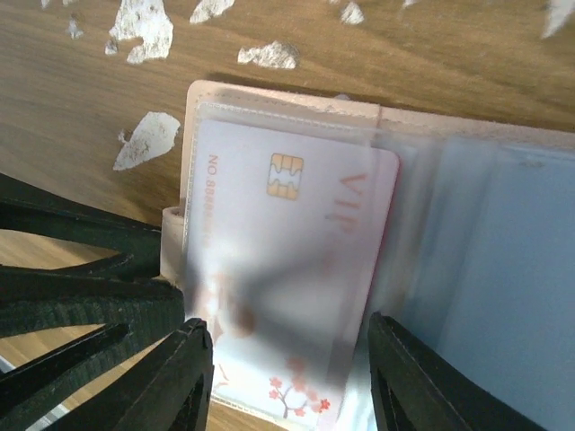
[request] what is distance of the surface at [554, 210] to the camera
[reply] Estimated at 7.8 cm.
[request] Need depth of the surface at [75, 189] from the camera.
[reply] It's 14.9 cm away.
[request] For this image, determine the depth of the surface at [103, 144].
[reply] I'd say 13.6 cm.
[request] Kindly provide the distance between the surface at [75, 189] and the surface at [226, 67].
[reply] Around 9.0 cm.
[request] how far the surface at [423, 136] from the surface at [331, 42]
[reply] Best guess: 3.5 cm.
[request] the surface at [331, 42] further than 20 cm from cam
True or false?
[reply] false
